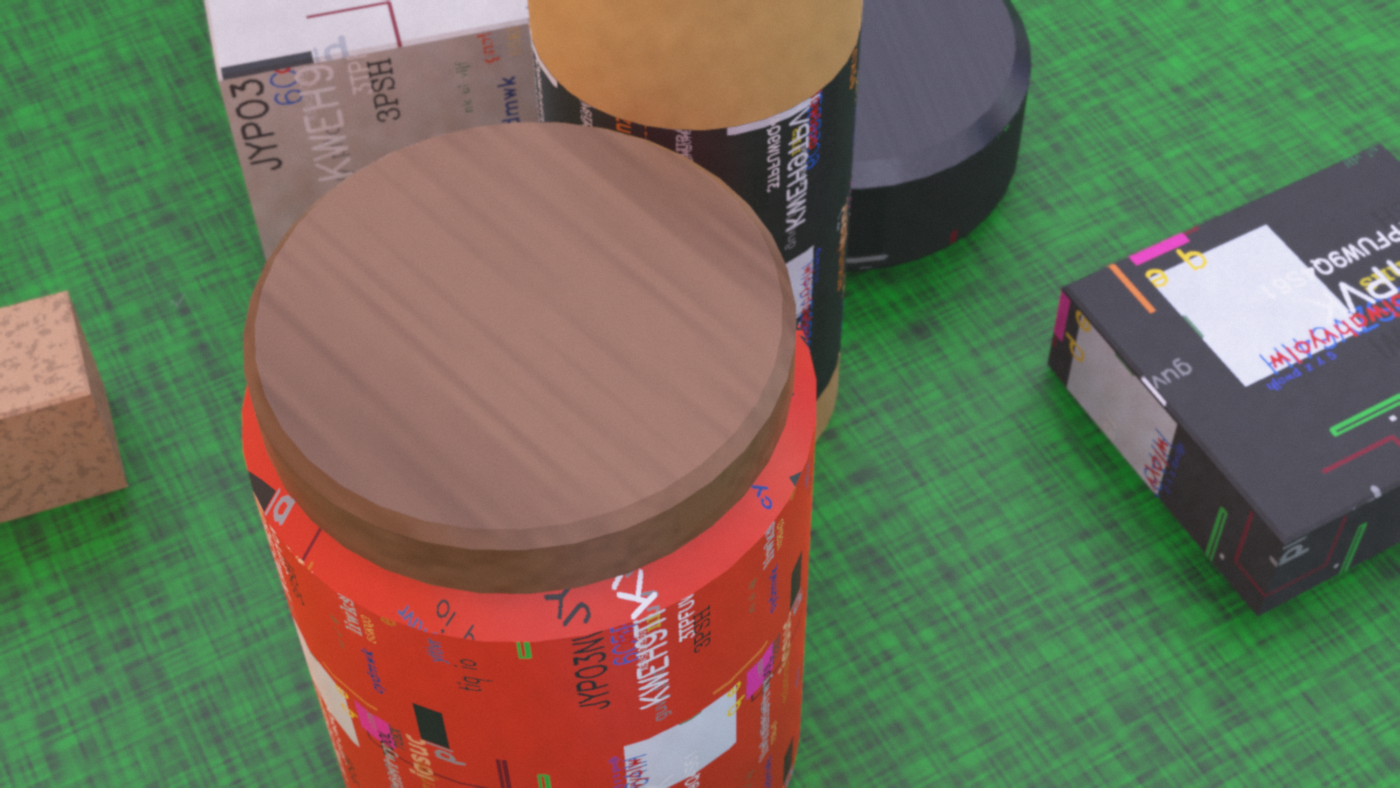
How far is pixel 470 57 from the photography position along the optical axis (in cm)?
43.2

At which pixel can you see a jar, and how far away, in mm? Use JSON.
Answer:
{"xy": [538, 466], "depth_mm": 288}

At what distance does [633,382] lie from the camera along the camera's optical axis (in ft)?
0.97

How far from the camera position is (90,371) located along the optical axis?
430 millimetres

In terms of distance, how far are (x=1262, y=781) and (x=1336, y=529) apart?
0.05 meters

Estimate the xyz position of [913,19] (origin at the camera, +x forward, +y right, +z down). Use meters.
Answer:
(0.474, 0.048, -0.084)

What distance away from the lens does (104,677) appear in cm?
41.3

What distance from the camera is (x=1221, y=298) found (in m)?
0.43

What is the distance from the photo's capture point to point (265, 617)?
42.1 centimetres

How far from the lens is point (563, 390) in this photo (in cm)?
29.6

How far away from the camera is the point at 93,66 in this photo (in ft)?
1.70

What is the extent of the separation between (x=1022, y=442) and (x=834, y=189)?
87 mm

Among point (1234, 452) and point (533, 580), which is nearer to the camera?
point (533, 580)

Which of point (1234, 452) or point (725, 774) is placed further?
point (1234, 452)

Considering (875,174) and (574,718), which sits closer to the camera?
(574,718)

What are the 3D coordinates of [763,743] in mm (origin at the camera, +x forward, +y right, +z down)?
(357, 11, 59)

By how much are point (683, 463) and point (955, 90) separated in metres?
0.20

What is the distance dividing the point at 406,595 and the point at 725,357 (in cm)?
5.6
